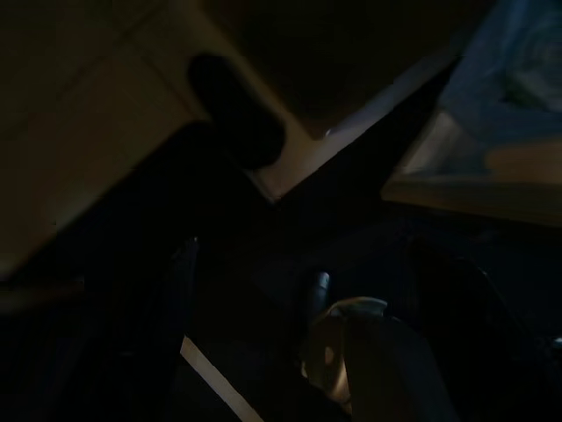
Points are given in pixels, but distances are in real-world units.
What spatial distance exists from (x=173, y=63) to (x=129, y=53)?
0.08 m

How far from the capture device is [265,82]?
65.0cm

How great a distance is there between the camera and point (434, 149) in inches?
23.64

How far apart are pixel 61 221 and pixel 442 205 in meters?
0.67

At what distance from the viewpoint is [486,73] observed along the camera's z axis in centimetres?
29.1

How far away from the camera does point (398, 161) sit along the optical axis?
2.304 feet

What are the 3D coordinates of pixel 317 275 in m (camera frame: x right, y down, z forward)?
(0.065, 0.129, 0.702)

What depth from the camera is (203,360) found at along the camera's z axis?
72.2cm

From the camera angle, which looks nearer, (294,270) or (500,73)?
(500,73)

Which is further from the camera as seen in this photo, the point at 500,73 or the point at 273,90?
the point at 273,90

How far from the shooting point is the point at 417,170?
1.975 ft

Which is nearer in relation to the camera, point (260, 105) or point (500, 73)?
point (500, 73)

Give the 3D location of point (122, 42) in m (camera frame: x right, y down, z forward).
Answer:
(-0.286, -0.296, 0.630)

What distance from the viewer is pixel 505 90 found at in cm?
28.0

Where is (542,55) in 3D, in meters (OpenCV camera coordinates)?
(0.183, -0.109, 0.253)

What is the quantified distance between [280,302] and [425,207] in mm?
358

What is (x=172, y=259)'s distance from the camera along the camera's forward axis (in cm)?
9.5

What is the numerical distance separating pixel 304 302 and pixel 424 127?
0.40 m

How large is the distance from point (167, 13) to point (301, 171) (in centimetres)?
36.6

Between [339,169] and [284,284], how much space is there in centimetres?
25.1

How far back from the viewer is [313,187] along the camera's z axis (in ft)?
2.28
